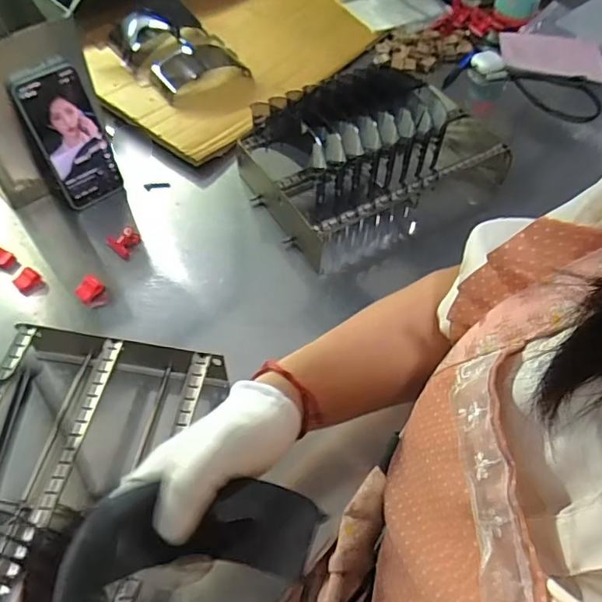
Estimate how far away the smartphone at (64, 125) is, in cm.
62.3
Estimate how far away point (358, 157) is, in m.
0.623
